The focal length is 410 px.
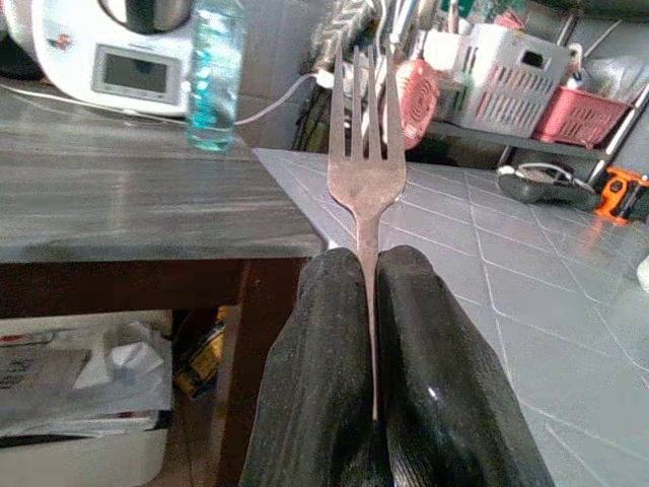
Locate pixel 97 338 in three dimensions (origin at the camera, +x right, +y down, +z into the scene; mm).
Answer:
(-452, 201, 812)

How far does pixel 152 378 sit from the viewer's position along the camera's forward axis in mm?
770

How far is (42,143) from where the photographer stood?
482 millimetres

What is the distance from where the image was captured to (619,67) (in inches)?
40.73

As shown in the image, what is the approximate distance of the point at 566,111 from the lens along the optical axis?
0.930m

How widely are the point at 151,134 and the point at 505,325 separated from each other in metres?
0.529

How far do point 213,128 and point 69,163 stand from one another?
193mm

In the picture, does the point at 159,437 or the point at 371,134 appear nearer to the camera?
the point at 371,134

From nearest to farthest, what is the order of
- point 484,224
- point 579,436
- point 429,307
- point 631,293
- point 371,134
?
point 429,307
point 371,134
point 579,436
point 631,293
point 484,224

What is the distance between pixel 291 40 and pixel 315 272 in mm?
1037

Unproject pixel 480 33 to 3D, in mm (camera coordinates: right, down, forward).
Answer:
(300, -393, 790)

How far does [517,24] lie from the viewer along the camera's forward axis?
83.1 cm

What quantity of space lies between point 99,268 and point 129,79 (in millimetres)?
411

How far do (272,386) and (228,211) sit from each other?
0.379 metres

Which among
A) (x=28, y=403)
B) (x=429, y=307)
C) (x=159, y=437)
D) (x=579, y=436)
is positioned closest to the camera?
(x=429, y=307)

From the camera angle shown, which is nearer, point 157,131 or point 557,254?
point 557,254

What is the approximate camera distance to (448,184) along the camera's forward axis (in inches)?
29.06

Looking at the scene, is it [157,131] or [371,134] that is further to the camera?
[157,131]

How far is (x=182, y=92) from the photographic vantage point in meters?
0.664

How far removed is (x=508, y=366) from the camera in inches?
11.55

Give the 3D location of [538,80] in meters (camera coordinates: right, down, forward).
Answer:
(0.448, -0.328, 0.854)

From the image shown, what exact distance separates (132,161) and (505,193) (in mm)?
628

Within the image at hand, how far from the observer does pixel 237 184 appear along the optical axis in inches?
19.75
